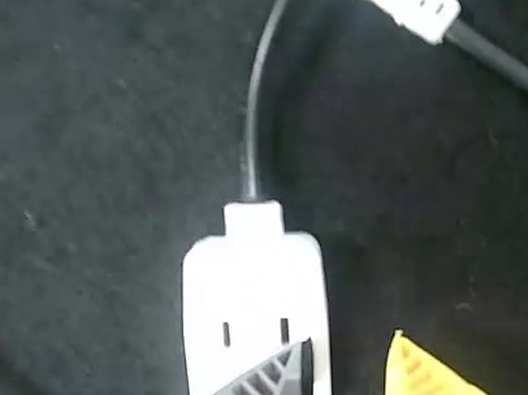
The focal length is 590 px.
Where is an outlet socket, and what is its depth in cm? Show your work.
Location: (250, 291)
Opposite edges: (184, 338), (328, 330)
Apparent span = sqrt((328 - 184)**2 + (338 - 330)**2) = 144 px
Physical span ~ 3.0 cm
Distance = focal length * physical span / apparent span = 590 * 3.0 / 144 = 12.3 cm
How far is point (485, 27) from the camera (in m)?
0.12
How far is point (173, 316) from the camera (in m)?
0.13
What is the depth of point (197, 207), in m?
0.13
